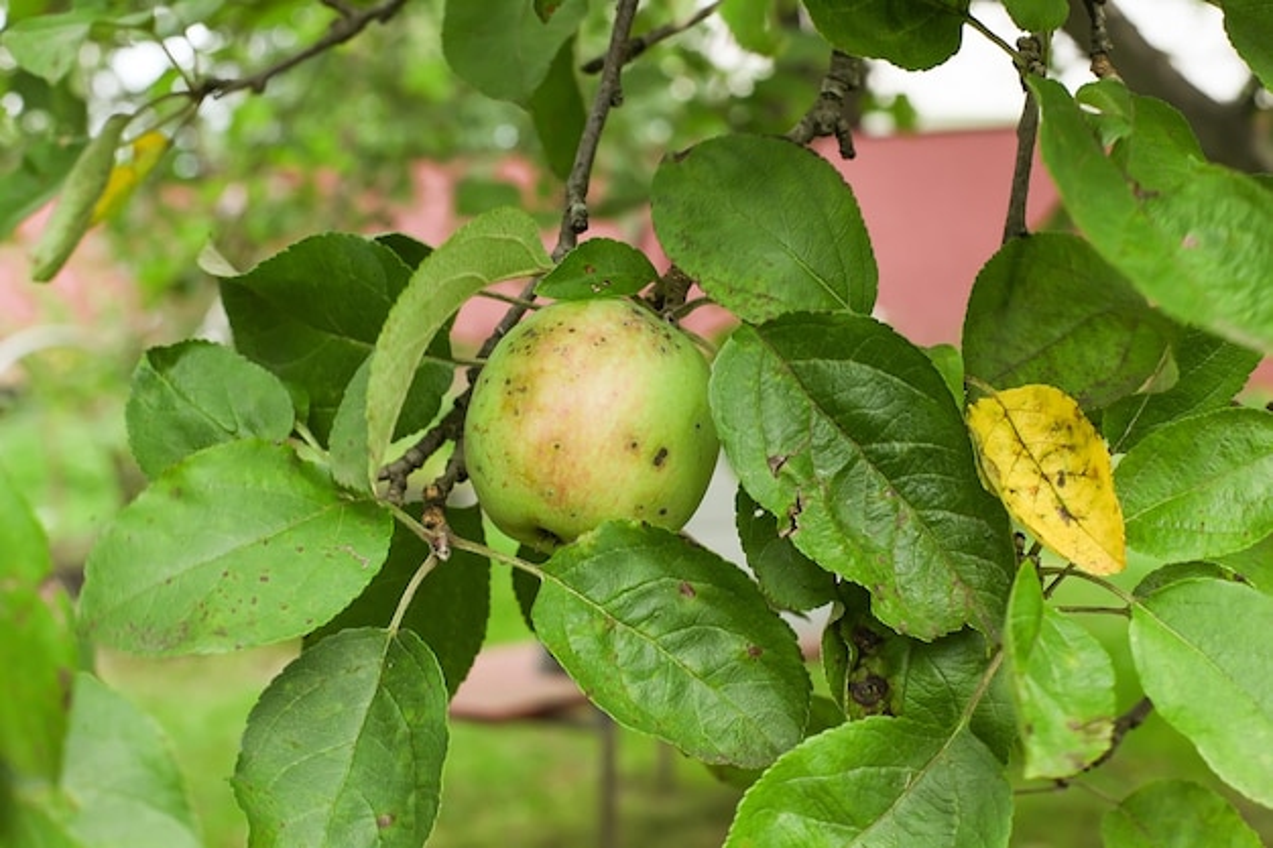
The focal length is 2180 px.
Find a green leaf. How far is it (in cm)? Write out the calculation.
Position in the image: (867, 466)
Endpoints: (753, 328), (997, 629)
Size in the image = √((997 − 753)² + (629 − 328)²) = 387 px
True size ≈ 9.9 cm
Distance from the camera = focal length × true size ÷ size in the image = 2180 × 9.9 ÷ 387 = 55.8 cm
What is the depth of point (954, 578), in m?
0.545
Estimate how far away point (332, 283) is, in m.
0.649
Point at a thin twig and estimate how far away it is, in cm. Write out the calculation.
Position in the image: (1023, 141)
Endpoints: (1009, 240), (1036, 37)
Size in the image = √((1036 − 1009)² + (240 − 37)²) = 205 px
True size ≈ 5.6 cm
Distance from the camera = focal length × true size ÷ size in the image = 2180 × 5.6 ÷ 205 = 59.6 cm
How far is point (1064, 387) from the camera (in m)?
0.565
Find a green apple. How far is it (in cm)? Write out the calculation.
Position in the image: (590, 424)
Endpoints: (474, 482), (706, 365)
Size in the image = √((706 − 474)² + (482 − 365)²) = 260 px
True size ≈ 7.2 cm
Distance from the camera = focal length × true size ÷ size in the image = 2180 × 7.2 ÷ 260 = 60.4 cm
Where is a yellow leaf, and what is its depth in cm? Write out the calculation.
Position in the image: (1052, 474)
Endpoints: (997, 393), (1117, 570)
Size in the image = √((1117 − 997)² + (570 − 393)²) = 214 px
True size ≈ 5.3 cm
Distance from the camera = focal length × true size ÷ size in the image = 2180 × 5.3 ÷ 214 = 54.0 cm
